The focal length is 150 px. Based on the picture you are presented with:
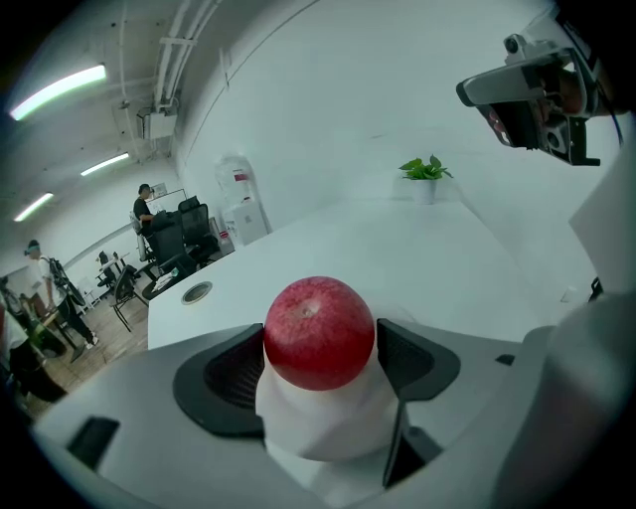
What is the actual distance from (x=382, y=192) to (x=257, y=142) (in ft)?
3.508

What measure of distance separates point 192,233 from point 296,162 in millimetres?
1765

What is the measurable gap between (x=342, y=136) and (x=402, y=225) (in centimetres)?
62.7

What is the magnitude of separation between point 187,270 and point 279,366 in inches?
66.47

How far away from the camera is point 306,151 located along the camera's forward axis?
2.752 ft

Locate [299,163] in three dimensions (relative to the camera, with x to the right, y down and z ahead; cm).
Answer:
(-13.6, -58.4, 90.9)

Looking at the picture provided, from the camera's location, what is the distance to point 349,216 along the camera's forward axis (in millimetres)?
531

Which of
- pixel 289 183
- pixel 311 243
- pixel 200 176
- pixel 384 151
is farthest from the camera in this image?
pixel 200 176

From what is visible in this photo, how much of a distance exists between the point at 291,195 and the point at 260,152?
48.0 cm

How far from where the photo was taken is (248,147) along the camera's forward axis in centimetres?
110.7

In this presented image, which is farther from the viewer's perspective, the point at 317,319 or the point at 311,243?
the point at 311,243

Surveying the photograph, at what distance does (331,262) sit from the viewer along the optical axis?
0.920 feet

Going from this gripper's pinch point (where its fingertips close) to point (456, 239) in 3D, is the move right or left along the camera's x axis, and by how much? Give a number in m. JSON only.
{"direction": "right", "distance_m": 0.293}

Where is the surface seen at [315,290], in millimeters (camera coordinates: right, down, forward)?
(-3, 24, 88)

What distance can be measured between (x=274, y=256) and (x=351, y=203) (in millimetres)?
540

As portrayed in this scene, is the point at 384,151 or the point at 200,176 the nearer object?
the point at 384,151

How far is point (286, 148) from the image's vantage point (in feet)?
2.974

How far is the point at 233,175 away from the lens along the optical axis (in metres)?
1.134

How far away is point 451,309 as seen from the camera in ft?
0.447

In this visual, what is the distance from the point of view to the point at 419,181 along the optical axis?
0.481 metres

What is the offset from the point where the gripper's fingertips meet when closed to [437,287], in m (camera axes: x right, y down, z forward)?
(0.152, -0.004, 0.061)

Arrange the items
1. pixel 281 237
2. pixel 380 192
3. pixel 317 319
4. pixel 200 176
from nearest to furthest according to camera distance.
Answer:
pixel 317 319 → pixel 281 237 → pixel 380 192 → pixel 200 176

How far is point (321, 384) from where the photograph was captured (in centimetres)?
6.3

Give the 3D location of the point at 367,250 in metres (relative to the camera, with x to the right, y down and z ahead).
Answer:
(0.097, -0.003, 0.300)

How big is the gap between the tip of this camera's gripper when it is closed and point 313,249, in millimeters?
247

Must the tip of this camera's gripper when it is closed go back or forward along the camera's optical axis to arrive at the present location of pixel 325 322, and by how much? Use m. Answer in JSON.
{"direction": "back", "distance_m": 0.041}

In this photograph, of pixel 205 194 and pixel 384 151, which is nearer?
pixel 384 151
